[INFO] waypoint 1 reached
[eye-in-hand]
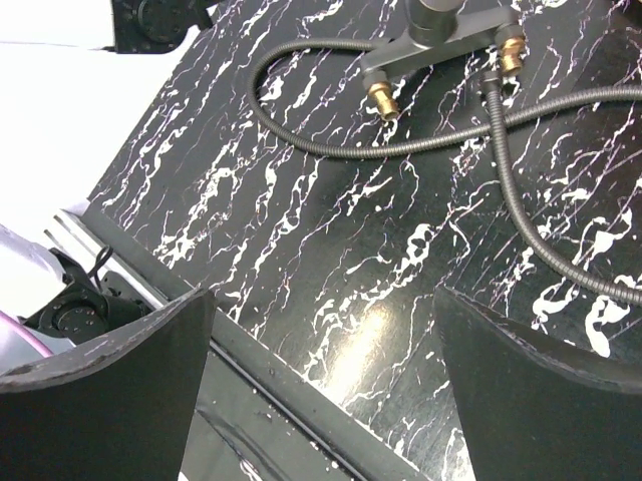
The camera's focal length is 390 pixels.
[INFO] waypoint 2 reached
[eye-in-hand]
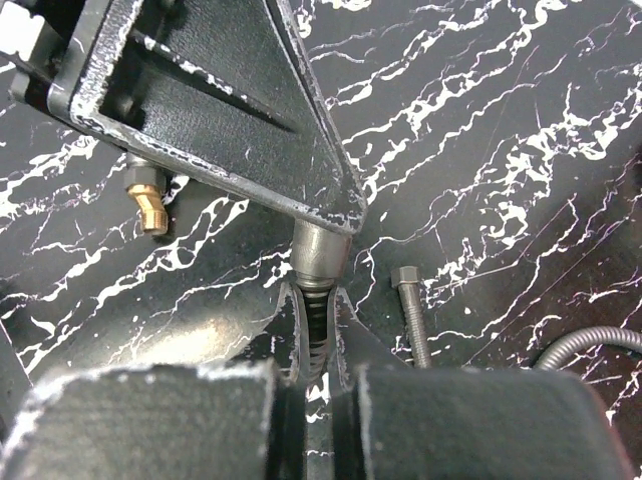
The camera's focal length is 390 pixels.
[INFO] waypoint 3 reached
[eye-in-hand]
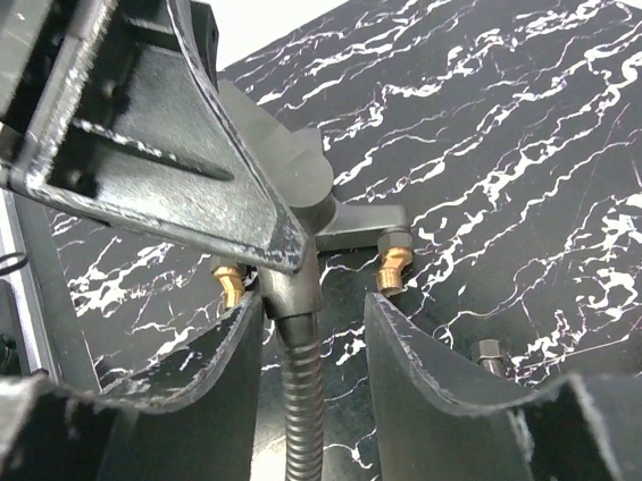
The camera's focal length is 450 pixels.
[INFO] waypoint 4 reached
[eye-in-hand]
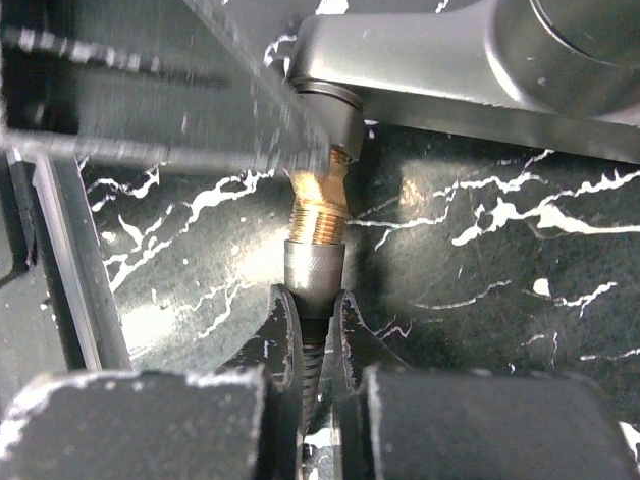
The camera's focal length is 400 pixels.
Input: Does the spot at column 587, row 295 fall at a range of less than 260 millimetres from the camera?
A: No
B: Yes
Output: B
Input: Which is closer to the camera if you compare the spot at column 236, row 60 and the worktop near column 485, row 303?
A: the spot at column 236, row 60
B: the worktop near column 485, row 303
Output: A
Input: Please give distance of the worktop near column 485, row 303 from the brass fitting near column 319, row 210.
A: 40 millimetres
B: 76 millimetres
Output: B
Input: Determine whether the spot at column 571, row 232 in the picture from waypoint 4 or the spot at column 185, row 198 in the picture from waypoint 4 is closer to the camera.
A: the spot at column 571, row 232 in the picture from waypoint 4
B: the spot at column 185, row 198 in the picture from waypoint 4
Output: A
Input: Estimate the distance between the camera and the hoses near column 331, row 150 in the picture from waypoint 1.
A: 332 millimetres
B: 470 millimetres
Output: B
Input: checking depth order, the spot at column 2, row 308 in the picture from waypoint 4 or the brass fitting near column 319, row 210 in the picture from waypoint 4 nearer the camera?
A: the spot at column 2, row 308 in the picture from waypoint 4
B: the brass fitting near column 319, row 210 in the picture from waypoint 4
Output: B
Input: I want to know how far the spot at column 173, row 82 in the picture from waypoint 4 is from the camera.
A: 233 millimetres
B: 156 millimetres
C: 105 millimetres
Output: C
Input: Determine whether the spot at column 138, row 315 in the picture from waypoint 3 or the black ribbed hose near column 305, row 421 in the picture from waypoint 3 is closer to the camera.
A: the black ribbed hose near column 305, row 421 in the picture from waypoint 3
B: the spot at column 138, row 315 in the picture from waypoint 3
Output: A
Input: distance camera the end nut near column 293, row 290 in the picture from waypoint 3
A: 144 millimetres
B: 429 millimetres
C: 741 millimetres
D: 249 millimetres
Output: A
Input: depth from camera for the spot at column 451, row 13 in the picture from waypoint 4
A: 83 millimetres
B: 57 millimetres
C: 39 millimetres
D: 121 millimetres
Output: D
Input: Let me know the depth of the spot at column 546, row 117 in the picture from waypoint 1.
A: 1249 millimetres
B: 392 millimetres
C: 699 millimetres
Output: B
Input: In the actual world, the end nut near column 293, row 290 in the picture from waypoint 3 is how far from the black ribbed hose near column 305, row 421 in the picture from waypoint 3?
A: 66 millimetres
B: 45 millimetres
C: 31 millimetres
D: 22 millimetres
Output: B
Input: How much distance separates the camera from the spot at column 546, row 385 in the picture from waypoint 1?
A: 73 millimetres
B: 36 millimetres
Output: A
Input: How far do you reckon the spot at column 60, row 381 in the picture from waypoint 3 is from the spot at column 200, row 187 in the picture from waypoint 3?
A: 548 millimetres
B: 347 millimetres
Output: B
